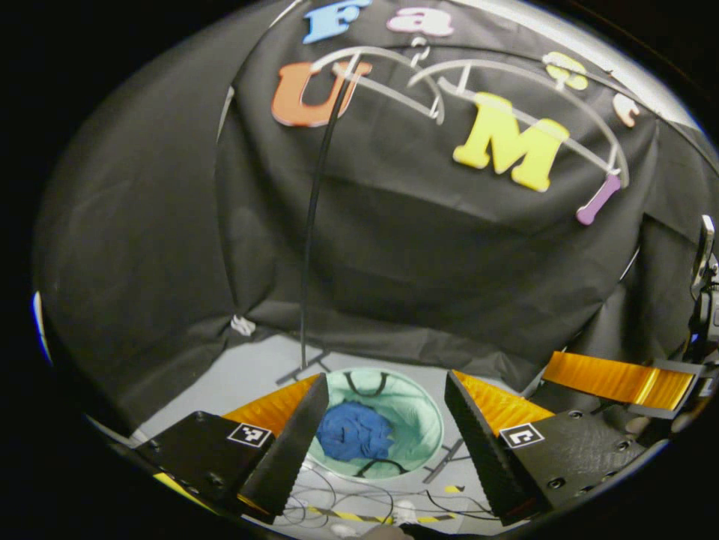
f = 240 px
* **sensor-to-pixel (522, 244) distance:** 66.3 cm
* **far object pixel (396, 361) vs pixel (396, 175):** Pixel (396, 361)
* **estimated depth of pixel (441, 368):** 98.2 cm
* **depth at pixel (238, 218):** 78.1 cm
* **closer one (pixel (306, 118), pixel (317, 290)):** Pixel (306, 118)
